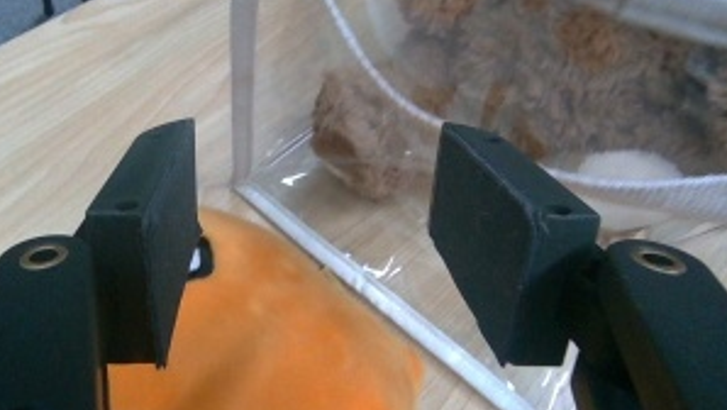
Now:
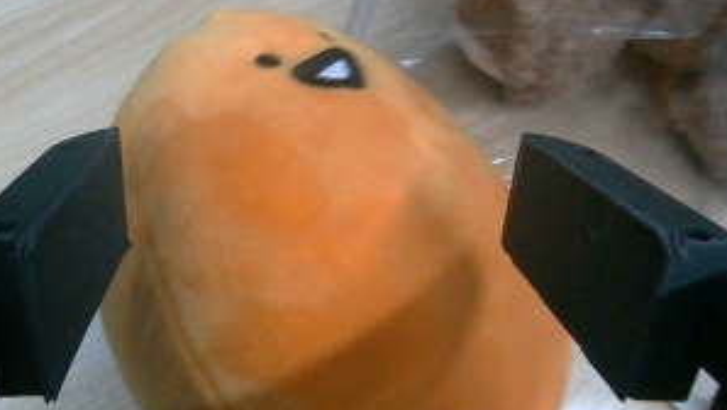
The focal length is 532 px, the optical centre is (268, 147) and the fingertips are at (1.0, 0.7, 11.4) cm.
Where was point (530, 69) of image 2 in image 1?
[380, 184]
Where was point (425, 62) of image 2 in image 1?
[309, 175]
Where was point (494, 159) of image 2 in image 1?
[361, 268]
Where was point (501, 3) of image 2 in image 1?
[342, 142]
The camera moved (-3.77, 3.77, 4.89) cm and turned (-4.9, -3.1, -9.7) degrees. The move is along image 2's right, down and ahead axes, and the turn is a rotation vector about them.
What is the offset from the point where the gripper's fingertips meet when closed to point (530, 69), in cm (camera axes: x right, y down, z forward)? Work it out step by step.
Match in image 1: (380, 184)
Lens distortion: small
With the camera's turn undone = (380, 184) rotated by (4.9, 3.1, 9.7) degrees = (406, 160)
Disparity in x = 406 - 530 = -124 px
Pixels from centre = 406 - 268 = 138 px
Depth = (focal length * move right - pixels from centre * move ahead) / disparity = (532 * (-3.77) - 138 * 4.89) / (-124) = (-2005.64 - 674.82) / (-124) = -2680.46 / (-124) = 21.6 cm
Right of the camera = (x - centre x) * depth / focal length = (530 - 268) * 21.6 / 532 = 10.6 cm
Down from the camera = (y - centre y) * depth / focal length = (69 - 147) * 21.6 / 532 = -3.2 cm
From the fingertips = (right, down, depth) - fingertips = (10.6, -3.2, 21.6) - (1.0, 0.7, 11.4) = (9.6, -3.9, 10.2) cm
Is that point where the fingertips would close? no
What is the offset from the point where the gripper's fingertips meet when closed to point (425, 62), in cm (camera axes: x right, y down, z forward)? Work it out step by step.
Match in image 1: (309, 175)
Lens distortion: small
With the camera's turn undone = (309, 175) rotated by (4.9, 3.1, 9.7) degrees = (336, 139)
Disparity in x = 336 - 425 = -89 px
Pixels from centre = 336 - 268 = 68 px
Depth = (focal length * move right - pixels from centre * move ahead) / disparity = (532 * (-3.77) - 68 * 4.89) / (-89) = (-2005.64 - 332.52) / (-89) = -2338.16 / (-89) = 26.3 cm
Right of the camera = (x - centre x) * depth / focal length = (425 - 268) * 26.3 / 532 = 7.8 cm
Down from the camera = (y - centre y) * depth / focal length = (62 - 147) * 26.3 / 532 = -4.2 cm
From the fingertips = (right, down, depth) - fingertips = (7.8, -4.2, 26.3) - (1.0, 0.7, 11.4) = (6.8, -4.9, 14.9) cm
Is that point where the fingertips would close? no
